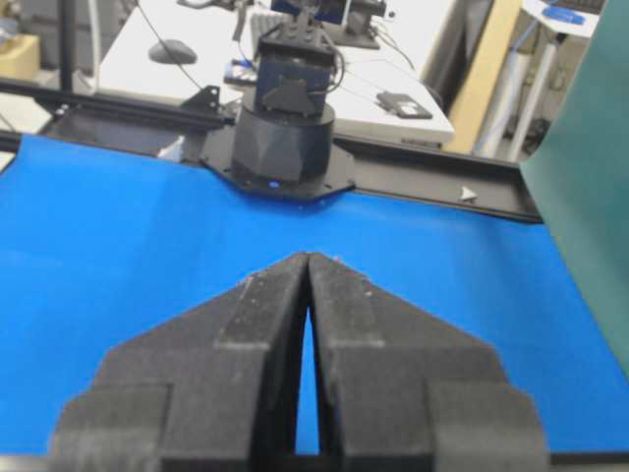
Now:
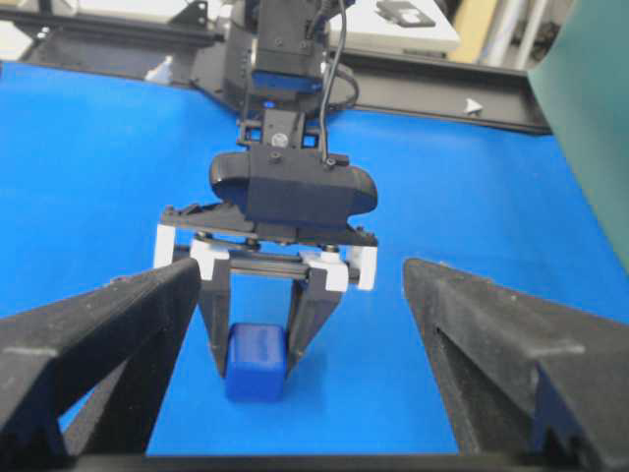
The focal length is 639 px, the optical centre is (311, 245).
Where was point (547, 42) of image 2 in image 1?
[539, 137]
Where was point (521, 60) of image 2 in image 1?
[513, 153]
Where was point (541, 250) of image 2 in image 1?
[533, 333]
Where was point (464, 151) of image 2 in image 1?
[459, 236]
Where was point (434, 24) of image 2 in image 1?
[431, 116]
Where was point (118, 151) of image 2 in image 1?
[128, 223]
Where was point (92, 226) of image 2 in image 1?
[100, 293]
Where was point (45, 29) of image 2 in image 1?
[65, 107]
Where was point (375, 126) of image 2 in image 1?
[375, 209]
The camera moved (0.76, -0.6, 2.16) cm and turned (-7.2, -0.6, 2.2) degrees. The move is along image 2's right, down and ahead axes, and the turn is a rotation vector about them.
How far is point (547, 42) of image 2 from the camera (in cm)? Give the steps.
Same point in image 1: (539, 137)
Lens distortion: small
Corrected for the turn = (539, 137) rotated by (7.2, 0.6, -2.2) degrees = (548, 42)
Disparity in x = 548 - 547 = 1 px, too small to triangulate
Depth by eye ~ 255.5 cm
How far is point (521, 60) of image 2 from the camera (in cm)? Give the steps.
Same point in image 1: (513, 153)
Lens distortion: small
Corrected for the turn = (513, 153) rotated by (7.2, 0.6, -2.2) degrees = (521, 60)
Disparity in x = 521 - 521 = 0 px, too small to triangulate
Depth by eye ~ 231.0 cm
